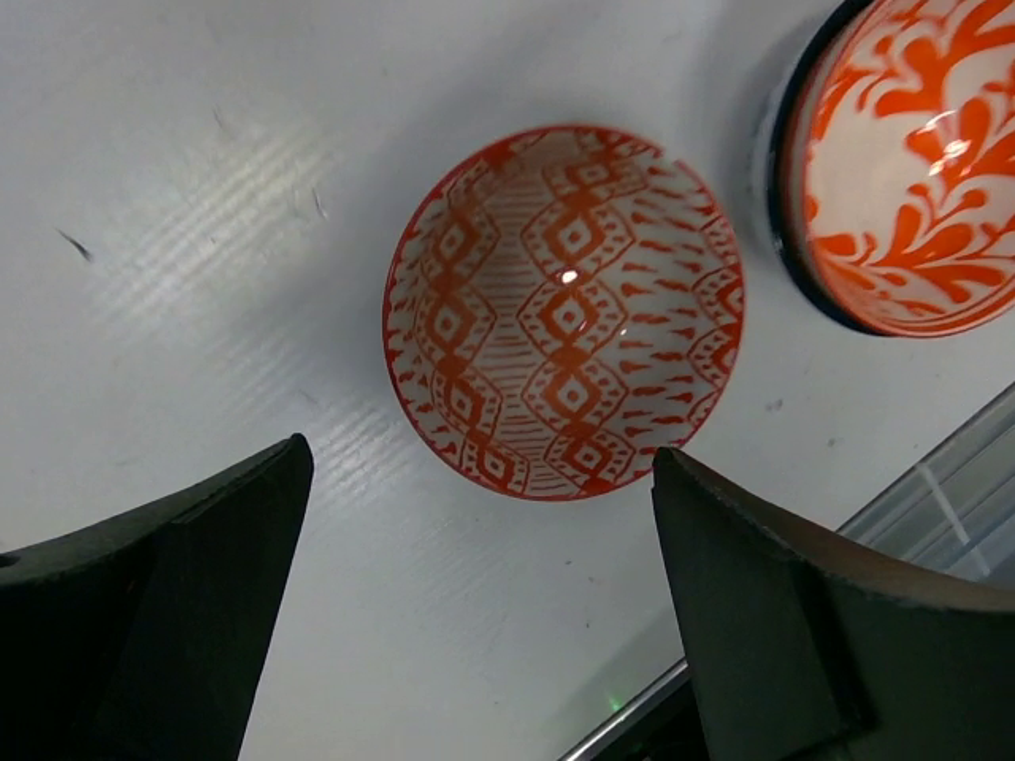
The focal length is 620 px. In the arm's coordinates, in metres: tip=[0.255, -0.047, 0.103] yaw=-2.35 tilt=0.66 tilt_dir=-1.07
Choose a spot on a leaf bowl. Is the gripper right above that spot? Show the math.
Leaf bowl: at (912, 159)
Spot straight below the gripper: (446, 388)
Gap right in the picture ~ 0.179 m
Gap up in the picture ~ 0.082 m
Picture right, in the arm's axes = (cos(yaw), sin(yaw)) = (cos(-2.35), sin(-2.35)) = (-0.703, -0.711)
Picture up, in the arm's axes = (-sin(yaw), cos(yaw)) = (0.711, -0.703)
Move = gap right * picture right + gap up * picture up = 0.179 * (-0.703, -0.711) + 0.082 * (0.711, -0.703) = (-0.068, -0.185) m
Target = tip + move = (0.255, -0.047) + (-0.068, -0.185) = (0.187, -0.232) m
Length of the move = sqrt((-0.068)**2 + (-0.185)**2) = 0.197 m
Lined up (within 0.02 m)? 0.197 >= 0.02, so no
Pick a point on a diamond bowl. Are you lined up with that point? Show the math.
Diamond bowl: at (562, 314)
Spot straight below the gripper: (446, 388)
Gap right in the picture ~ 0.047 m
Gap up in the picture ~ 0.021 m
Picture right, in the arm's axes = (cos(yaw), sin(yaw)) = (cos(-2.35), sin(-2.35)) = (-0.703, -0.711)
Picture up, in the arm's axes = (-sin(yaw), cos(yaw)) = (0.711, -0.703)
Move = gap right * picture right + gap up * picture up = 0.047 * (-0.703, -0.711) + 0.021 * (0.711, -0.703) = (-0.018, -0.048) m
Target = tip + move = (0.255, -0.047) + (-0.018, -0.048) = (0.237, -0.095) m
Length of the move = sqrt((-0.018)**2 + (-0.048)**2) = 0.051 m
Lined up (within 0.02 m)? 0.051 >= 0.02, so no
